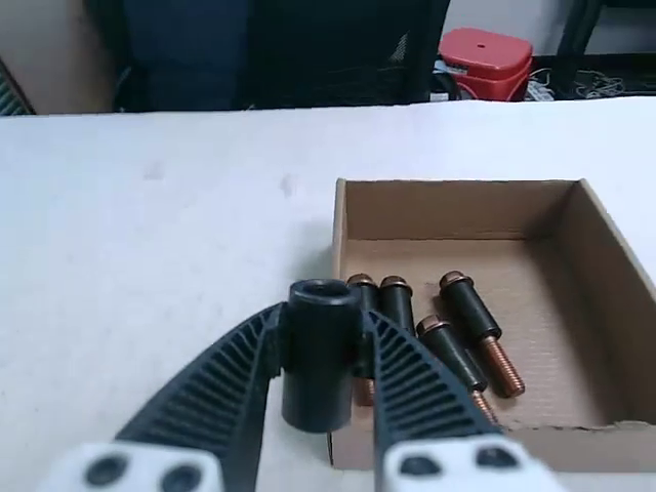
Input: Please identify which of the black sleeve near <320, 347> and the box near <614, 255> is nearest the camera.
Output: The black sleeve
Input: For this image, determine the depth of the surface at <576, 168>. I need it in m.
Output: 0.373 metres
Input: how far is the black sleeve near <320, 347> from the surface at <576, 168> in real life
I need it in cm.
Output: 33.2 centimetres
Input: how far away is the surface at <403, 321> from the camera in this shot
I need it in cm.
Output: 24.9 centimetres
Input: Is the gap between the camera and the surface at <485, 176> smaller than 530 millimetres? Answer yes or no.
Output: Yes
